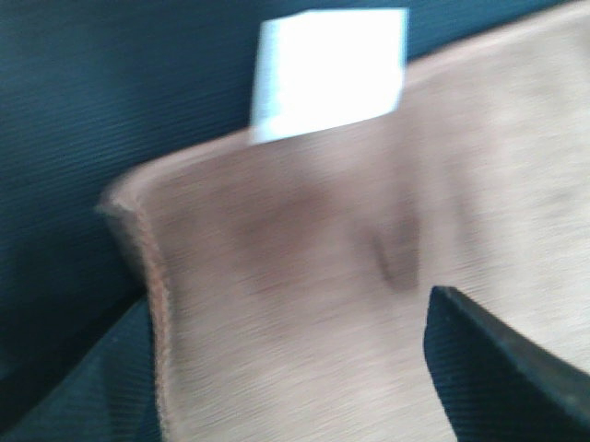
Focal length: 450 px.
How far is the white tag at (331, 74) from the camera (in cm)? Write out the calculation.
True size: about 4.1 cm
Opposite edges: (255, 76), (402, 74)
Size in the image = sqrt((402 - 255)^2 + (76 - 74)^2) = 147 px
Depth = focal length * true size / size in the image = 450 * 4.1 / 147 = 12.6 cm
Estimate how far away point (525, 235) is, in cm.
14.4
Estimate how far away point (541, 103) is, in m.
0.14
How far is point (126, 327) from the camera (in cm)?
9.5
